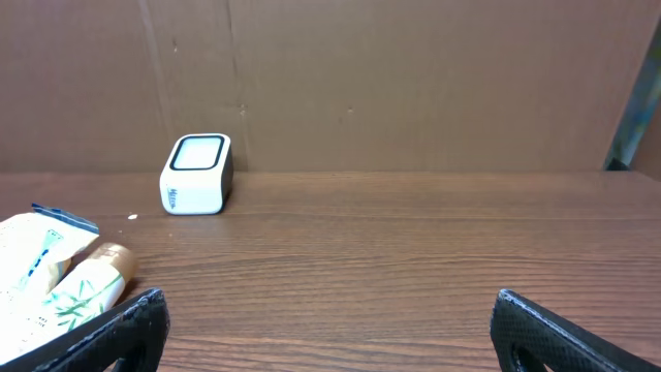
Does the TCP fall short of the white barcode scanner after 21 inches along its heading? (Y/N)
N.
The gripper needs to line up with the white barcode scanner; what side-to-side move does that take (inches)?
left 7.6
